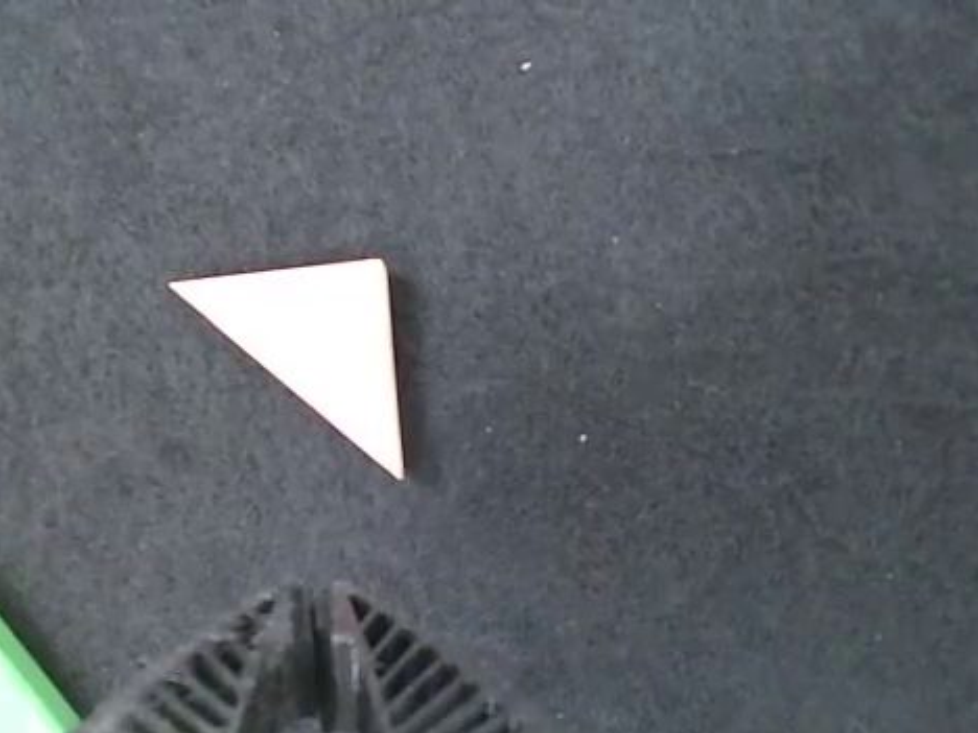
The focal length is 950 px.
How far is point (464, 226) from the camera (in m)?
0.16
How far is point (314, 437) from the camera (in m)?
0.16
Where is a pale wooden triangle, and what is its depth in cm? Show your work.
Pixel: (316, 345)
Endpoints: (284, 383), (385, 264)
Apparent size = √((385 − 284)² + (383 − 264)²) = 156 px
True size ≈ 2.7 cm
Depth = focal length × true size ÷ apparent size = 950 × 2.7 ÷ 156 = 16.4 cm
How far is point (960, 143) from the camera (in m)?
0.15
